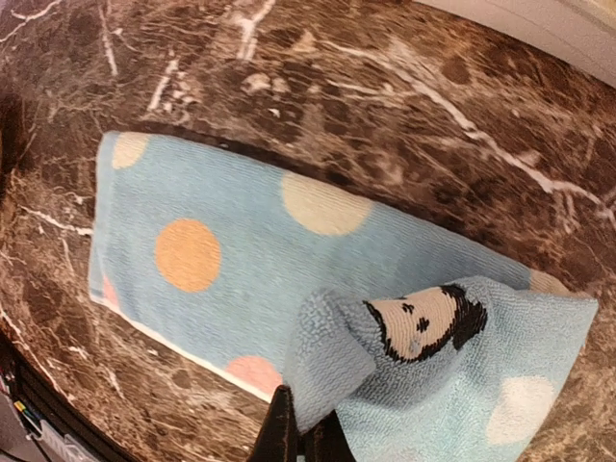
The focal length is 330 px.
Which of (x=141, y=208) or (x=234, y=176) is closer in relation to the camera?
(x=234, y=176)

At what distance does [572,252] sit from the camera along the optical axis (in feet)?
0.45

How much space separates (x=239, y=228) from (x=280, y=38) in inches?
4.47

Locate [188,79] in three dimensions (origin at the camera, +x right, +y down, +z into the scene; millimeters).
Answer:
(-71, -97, 188)

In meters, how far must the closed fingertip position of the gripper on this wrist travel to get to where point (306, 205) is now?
0.10

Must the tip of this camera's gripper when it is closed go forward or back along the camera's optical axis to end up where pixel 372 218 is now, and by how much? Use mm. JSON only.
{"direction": "forward", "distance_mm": 65}

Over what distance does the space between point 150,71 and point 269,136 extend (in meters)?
0.11

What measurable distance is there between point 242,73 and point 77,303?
22.5 cm

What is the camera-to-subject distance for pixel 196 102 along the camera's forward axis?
18.7 cm

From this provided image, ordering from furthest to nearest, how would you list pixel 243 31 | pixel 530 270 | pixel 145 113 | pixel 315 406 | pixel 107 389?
pixel 107 389, pixel 145 113, pixel 243 31, pixel 530 270, pixel 315 406

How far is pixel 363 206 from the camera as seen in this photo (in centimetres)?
16.0

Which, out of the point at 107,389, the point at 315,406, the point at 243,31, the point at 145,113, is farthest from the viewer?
the point at 107,389

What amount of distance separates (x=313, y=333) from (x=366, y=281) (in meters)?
0.07

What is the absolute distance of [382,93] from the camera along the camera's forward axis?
15.8 cm

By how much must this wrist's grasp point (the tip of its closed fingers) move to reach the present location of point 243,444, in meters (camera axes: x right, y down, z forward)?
(-0.039, 0.098, 0.104)

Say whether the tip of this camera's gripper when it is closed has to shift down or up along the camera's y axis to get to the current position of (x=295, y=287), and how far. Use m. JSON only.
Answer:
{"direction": "up", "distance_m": 0.023}

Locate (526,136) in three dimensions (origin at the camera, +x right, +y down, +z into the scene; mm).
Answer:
(118, -50, 139)

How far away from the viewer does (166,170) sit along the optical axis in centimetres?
18.3

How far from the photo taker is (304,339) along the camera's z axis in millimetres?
92

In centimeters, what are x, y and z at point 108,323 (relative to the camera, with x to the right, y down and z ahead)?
(-15.0, 7.2, 22.3)

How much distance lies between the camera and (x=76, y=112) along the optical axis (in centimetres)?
22.0

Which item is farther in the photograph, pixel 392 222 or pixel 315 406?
pixel 392 222

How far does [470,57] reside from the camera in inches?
5.64

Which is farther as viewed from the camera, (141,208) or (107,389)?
(107,389)

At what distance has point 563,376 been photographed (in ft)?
0.42

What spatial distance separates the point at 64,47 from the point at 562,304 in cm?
42.1

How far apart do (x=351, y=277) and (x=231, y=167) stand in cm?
8.5
